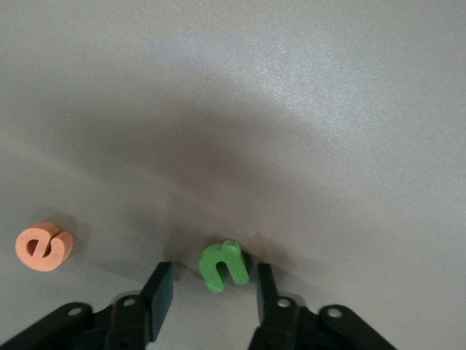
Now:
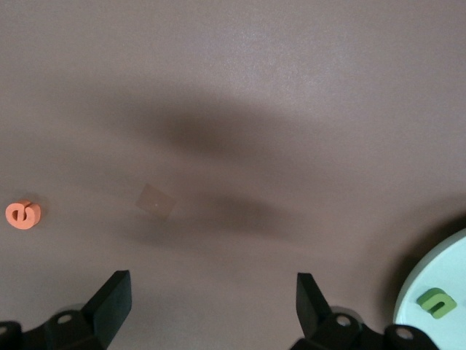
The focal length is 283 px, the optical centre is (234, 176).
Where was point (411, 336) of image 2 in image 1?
on the gripper
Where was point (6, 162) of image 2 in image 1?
[36, 159]
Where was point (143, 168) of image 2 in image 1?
[259, 208]
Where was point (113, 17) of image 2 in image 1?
out of view
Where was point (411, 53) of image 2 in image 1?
out of view
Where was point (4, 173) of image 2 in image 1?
[29, 176]
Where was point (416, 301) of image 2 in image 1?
out of view
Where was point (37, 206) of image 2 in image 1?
[70, 237]
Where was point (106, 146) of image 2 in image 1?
[211, 165]
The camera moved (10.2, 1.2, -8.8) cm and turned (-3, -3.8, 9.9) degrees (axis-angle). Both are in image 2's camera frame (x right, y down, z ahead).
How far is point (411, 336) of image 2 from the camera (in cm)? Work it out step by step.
Match in image 1: it moves with the camera, so can't triangulate
Estimated depth ≈ 9.3 cm
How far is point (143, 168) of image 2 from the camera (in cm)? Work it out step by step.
Match in image 1: (259, 208)
Lens distortion: small
Without the rotation = (259, 208) rotated by (3, 3.8, -9.9) degrees = (282, 187)
Disparity in x = 282 - 143 = 139 px
Pixels from centre = 282 - 234 = 48 px
Depth = (focal length · move right - pixels from centre · move ahead) / disparity = (283 · 10.2 - 48 · (-8.8)) / 139 = (2886.6 - (-422.4)) / 139 = 3309 / 139 = 23.8 cm
